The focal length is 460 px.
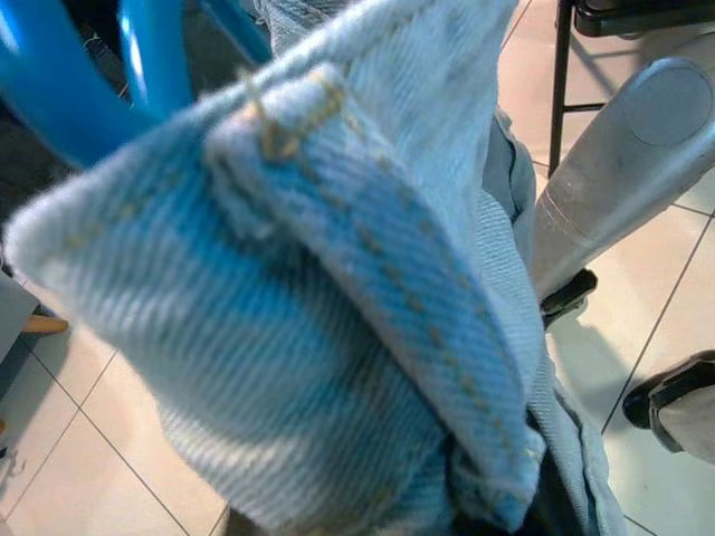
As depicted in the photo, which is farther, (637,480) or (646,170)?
(637,480)

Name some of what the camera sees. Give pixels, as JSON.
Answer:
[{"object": "hanger", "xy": [67, 91]}, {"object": "denim", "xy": [336, 280]}]

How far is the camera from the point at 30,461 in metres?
1.106

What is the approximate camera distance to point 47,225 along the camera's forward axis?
61 millimetres

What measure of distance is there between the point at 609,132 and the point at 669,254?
0.566 m

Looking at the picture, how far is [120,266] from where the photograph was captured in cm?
6.3

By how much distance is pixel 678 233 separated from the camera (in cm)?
82.3

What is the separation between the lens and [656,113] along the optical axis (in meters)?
0.351

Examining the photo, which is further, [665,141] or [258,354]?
[665,141]

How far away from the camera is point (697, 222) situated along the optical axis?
81.8 cm

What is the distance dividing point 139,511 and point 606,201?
42.29 inches

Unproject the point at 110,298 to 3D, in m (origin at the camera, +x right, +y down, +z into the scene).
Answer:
(-0.035, 0.004, 0.063)

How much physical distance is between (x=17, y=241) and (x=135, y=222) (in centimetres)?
1.7

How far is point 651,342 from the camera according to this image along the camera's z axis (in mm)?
779

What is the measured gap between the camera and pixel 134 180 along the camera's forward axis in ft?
0.201

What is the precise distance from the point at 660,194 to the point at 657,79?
9.4 cm

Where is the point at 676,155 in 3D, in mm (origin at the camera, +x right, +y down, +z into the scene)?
(246, -87, 354)

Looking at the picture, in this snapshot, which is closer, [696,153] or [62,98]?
[62,98]
